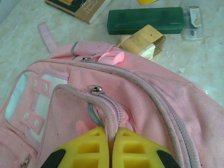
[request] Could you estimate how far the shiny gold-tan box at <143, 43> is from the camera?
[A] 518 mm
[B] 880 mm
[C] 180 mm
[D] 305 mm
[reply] [D] 305 mm
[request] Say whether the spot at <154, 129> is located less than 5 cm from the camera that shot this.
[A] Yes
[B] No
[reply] [B] No
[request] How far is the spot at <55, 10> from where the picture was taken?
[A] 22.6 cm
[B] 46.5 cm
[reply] [B] 46.5 cm
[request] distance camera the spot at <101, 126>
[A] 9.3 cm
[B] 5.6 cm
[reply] [A] 9.3 cm
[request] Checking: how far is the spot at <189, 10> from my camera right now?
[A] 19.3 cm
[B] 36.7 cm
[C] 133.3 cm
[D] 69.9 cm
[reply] [B] 36.7 cm
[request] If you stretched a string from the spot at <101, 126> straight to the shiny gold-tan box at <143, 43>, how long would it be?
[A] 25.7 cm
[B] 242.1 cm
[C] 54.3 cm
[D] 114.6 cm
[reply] [A] 25.7 cm
